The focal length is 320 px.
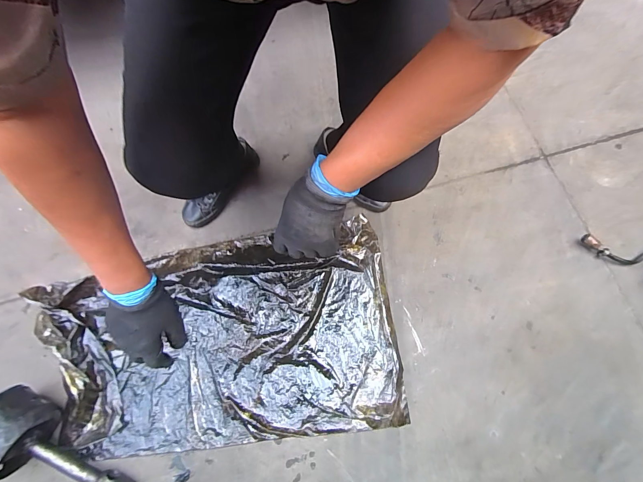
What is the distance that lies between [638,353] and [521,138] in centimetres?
58.8

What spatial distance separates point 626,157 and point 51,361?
1578 millimetres

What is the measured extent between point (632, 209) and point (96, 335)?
4.501ft

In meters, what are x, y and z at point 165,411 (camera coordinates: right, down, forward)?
(-0.339, 0.369, 0.709)

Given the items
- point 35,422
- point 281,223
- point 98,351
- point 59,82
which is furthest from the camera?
point 98,351

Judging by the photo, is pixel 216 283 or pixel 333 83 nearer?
pixel 216 283

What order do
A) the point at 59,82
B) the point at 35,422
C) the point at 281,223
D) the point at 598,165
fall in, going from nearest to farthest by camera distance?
the point at 59,82 → the point at 281,223 → the point at 35,422 → the point at 598,165

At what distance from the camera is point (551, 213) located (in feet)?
2.70

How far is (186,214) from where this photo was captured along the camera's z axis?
81.2 centimetres

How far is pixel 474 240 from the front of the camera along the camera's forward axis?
812 millimetres

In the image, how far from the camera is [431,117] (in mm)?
310

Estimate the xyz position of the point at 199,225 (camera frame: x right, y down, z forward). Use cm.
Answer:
(-31.4, -4.0, 82.7)

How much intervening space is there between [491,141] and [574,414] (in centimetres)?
68.4

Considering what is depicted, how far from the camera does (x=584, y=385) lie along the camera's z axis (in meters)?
0.70

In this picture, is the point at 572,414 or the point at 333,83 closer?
the point at 572,414

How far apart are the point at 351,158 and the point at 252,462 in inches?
25.82

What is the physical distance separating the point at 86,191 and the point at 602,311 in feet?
3.33

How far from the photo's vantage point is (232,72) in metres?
0.45

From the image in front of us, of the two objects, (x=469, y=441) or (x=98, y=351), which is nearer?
(x=469, y=441)

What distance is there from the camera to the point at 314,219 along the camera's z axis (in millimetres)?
433

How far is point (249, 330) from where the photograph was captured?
2.462ft

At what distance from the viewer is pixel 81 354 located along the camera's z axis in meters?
0.72

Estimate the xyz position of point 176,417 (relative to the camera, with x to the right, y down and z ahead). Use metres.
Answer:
(-0.314, 0.381, 0.704)
